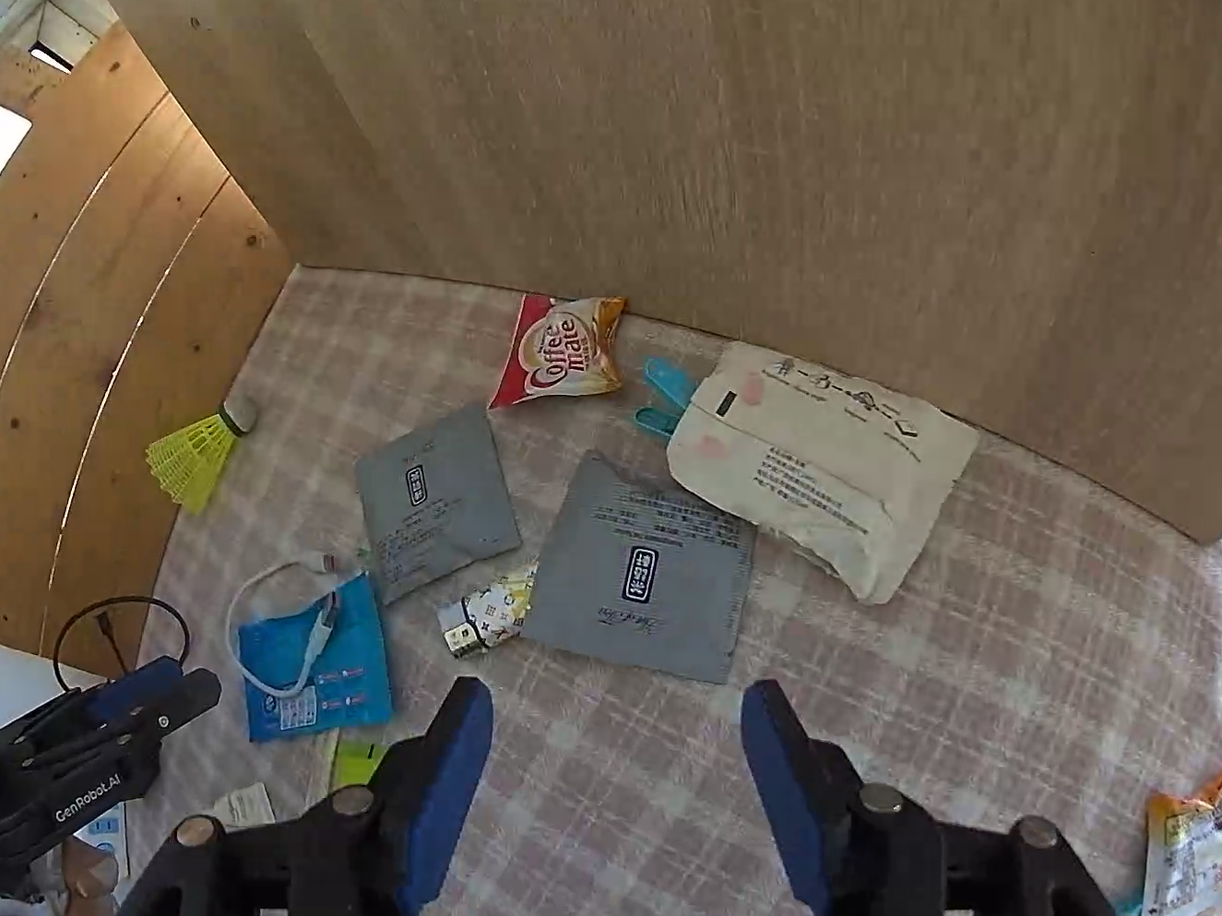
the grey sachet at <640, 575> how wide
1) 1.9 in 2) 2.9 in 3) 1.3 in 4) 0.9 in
2)
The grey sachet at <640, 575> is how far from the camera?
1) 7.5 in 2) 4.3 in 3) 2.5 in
1)
